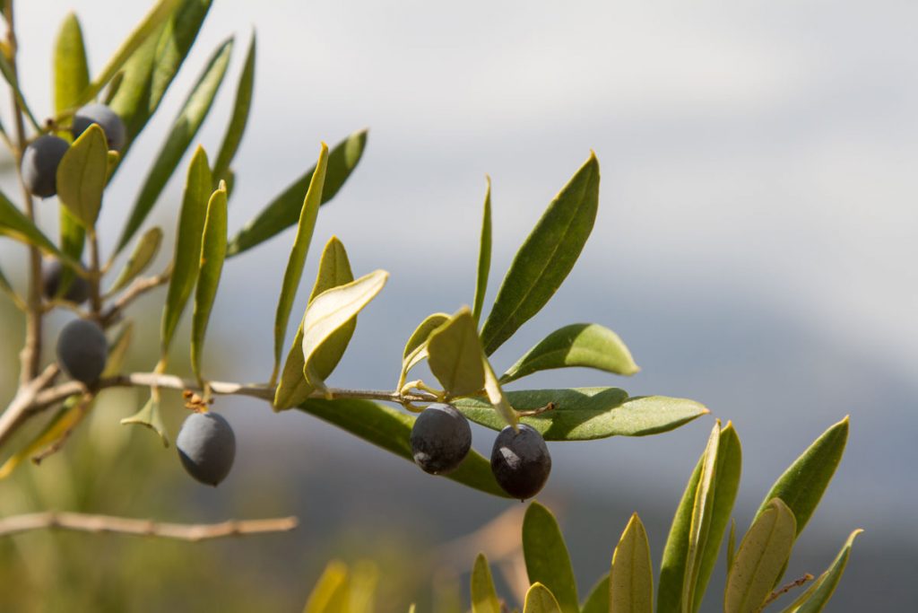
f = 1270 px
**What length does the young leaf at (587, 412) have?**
0.046 m

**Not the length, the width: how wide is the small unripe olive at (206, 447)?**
0.012 m

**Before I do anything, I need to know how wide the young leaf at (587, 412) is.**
0.009 m

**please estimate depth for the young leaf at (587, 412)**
0.235 m

